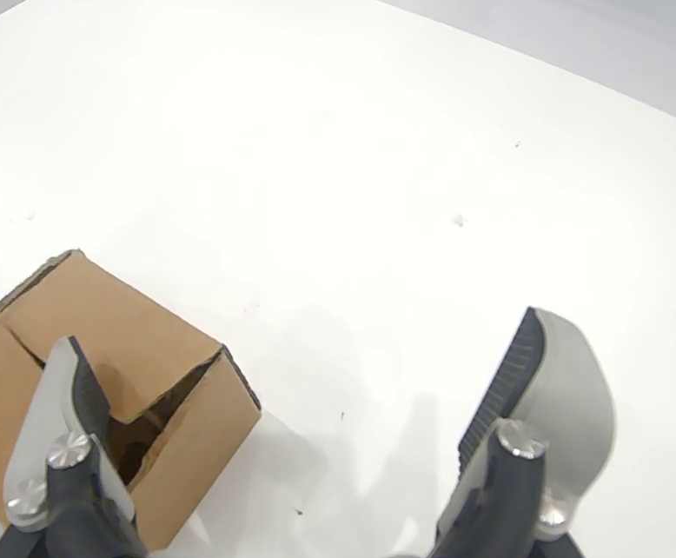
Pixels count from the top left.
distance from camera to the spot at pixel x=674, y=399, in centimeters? 21.3 cm
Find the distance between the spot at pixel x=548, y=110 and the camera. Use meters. 0.327 m
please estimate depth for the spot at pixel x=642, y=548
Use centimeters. 17.6 cm
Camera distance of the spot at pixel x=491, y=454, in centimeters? 7.5 cm
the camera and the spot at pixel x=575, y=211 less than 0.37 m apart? Yes
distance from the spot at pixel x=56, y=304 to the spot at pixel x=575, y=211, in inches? 11.2 in
